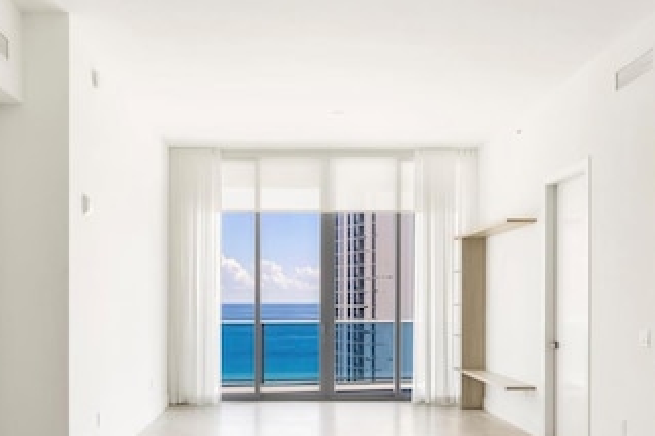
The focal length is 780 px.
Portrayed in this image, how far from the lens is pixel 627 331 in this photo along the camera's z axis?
5.26 metres

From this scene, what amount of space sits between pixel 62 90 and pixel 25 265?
1.14 m

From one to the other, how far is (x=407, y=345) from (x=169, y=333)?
3607 millimetres

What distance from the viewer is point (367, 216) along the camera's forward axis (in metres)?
11.0

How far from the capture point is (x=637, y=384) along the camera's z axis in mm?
5101

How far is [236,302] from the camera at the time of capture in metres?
9.97

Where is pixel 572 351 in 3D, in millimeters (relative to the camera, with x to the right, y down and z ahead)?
(2052, 1125, 6526)

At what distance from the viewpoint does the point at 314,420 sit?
7924mm

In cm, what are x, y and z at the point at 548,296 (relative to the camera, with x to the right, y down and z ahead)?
(195, 71, 695)

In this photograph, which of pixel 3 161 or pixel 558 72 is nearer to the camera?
pixel 3 161

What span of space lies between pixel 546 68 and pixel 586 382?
248 centimetres

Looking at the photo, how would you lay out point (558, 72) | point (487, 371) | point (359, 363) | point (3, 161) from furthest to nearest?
point (359, 363), point (487, 371), point (558, 72), point (3, 161)

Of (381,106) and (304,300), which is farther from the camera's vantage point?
(304,300)

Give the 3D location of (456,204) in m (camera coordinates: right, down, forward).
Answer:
(1.53, -0.14, 9.37)

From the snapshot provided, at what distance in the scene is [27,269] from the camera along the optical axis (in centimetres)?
484

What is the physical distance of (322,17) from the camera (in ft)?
16.9

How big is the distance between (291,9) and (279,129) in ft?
11.4

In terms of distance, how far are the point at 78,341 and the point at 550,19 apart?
12.3 feet

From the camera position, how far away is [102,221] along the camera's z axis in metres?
5.94

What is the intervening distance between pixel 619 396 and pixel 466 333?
3.73m

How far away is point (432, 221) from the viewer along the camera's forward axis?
9326 millimetres

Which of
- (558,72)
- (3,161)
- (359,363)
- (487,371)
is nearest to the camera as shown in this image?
(3,161)

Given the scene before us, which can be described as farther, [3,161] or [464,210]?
[464,210]
